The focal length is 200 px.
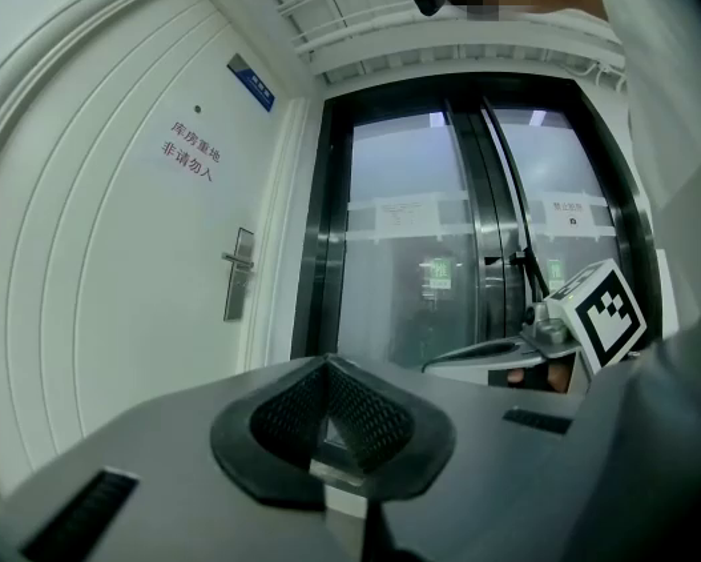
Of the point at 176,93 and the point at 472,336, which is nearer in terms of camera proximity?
the point at 176,93

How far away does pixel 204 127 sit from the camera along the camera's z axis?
42.6 cm

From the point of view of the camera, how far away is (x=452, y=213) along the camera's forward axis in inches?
36.19

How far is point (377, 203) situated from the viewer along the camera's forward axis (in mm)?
1054

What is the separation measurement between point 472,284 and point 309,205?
0.908 m

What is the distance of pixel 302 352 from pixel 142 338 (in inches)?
27.10

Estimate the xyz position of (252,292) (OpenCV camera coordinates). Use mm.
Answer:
(-364, 48, 693)

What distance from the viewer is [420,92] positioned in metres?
0.996

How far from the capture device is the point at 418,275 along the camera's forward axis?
942mm

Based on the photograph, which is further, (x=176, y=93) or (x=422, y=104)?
(x=422, y=104)

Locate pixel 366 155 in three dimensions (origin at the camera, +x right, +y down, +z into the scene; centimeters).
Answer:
(11.9, -78.6, 112.7)

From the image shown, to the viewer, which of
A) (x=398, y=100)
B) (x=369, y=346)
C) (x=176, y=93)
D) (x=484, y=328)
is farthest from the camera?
(x=398, y=100)

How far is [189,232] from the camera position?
456 millimetres

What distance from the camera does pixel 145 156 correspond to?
0.291 meters

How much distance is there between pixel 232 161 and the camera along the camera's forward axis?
0.563 m

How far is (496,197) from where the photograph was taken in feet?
2.768

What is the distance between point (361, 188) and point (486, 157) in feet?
2.367

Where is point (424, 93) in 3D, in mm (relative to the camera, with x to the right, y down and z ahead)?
(548, -1220, 998)

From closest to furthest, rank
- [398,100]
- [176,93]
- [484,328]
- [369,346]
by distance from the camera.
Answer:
[176,93], [484,328], [369,346], [398,100]

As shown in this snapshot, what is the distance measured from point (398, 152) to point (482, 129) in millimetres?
532

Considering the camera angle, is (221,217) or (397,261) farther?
(397,261)

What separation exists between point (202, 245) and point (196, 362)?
368 mm

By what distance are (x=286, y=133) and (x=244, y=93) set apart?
28.0 centimetres
